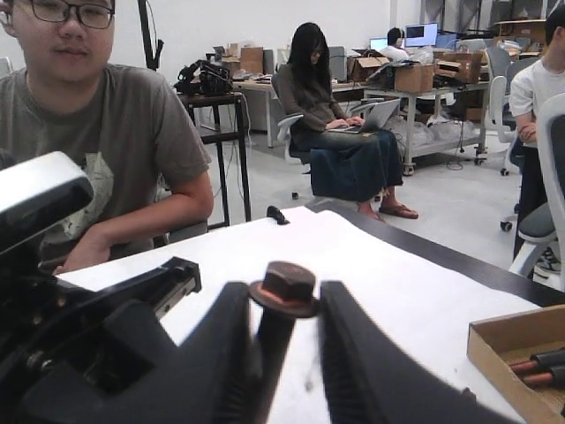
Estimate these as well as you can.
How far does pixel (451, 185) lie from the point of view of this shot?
335.2 cm
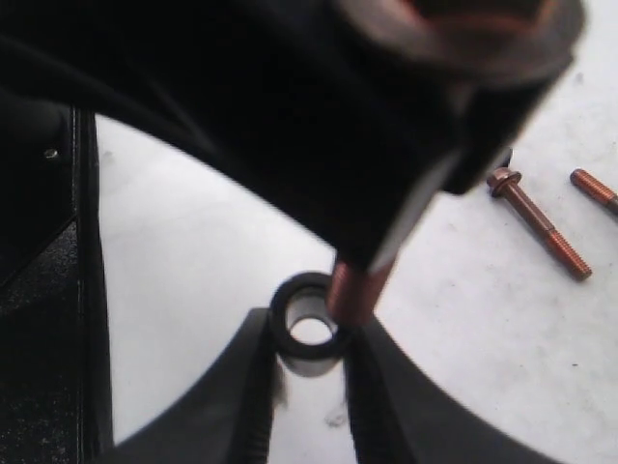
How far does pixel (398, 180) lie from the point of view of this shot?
4.6 cm
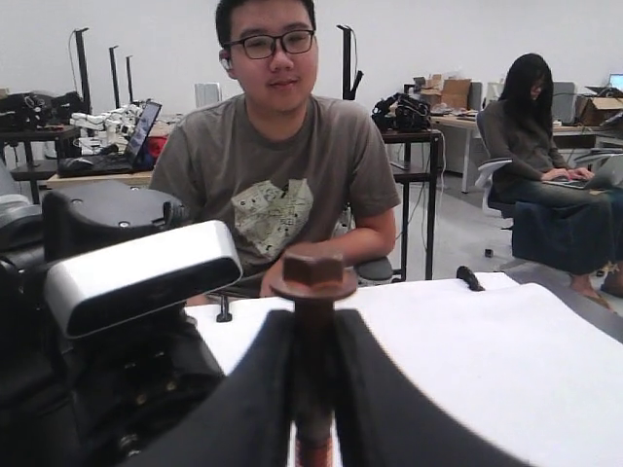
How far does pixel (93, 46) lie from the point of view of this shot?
380.9 cm
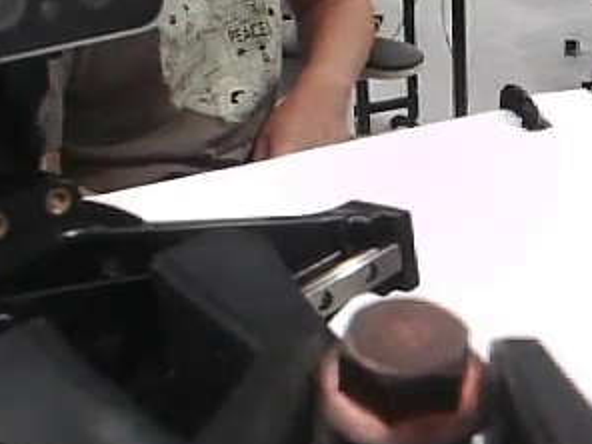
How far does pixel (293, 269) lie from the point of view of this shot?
22.1 cm
